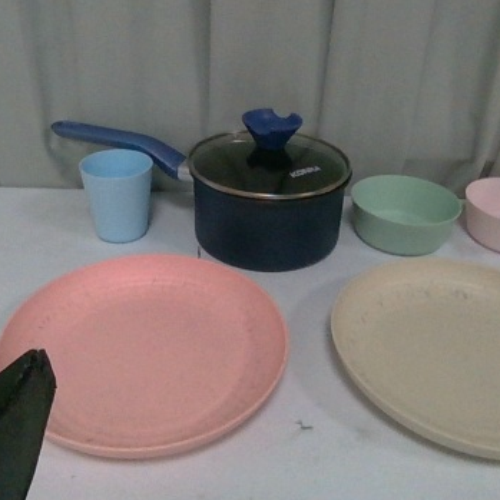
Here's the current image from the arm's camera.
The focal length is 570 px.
[INFO] hand lateral shift for the pink plate at pixel (166, 347): 2.1 inches to the left
[INFO] remaining TCP advance to the pink plate at pixel (166, 347): 11.5 inches
